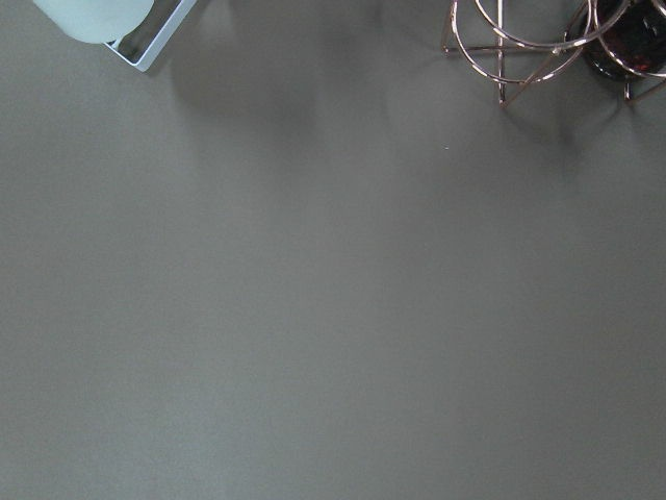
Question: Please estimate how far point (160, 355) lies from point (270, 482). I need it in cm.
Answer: About 13.0 cm

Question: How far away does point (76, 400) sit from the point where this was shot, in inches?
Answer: About 15.3 in

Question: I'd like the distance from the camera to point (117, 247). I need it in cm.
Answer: About 38.0 cm

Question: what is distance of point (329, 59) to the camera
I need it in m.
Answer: About 0.362 m

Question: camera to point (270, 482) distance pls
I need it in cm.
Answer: About 37.3 cm

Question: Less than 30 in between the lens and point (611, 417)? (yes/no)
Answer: Yes

